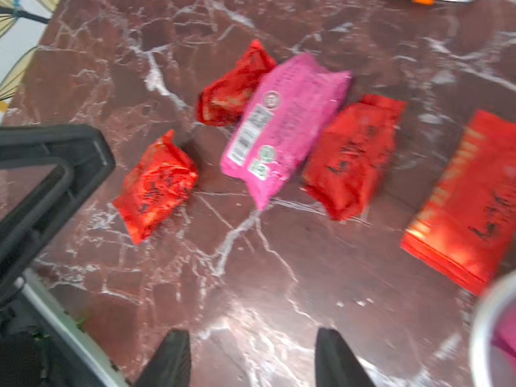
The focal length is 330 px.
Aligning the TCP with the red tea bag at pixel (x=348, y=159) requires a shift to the right.
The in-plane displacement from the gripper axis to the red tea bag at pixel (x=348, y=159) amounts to 6.9 centimetres right and 2.1 centimetres down.
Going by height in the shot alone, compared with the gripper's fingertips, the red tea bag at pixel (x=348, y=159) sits higher.
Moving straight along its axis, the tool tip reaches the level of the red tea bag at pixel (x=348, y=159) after 15.0 centimetres.
